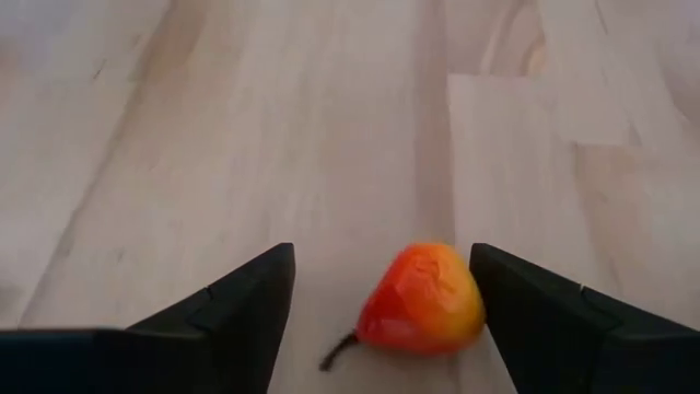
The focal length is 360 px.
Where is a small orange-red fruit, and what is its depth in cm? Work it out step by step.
Pixel: (422, 301)
Opposite edges: (392, 260), (404, 351)
Size in pixels = sqrt((404 - 392)**2 + (351 - 260)**2) = 92 px
Actual size ~ 2.4 cm
Depth = focal length * actual size / size in pixels = 360 * 2.4 / 92 = 9.4 cm
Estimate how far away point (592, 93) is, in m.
0.150
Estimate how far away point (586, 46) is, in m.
0.164
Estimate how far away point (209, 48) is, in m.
0.168
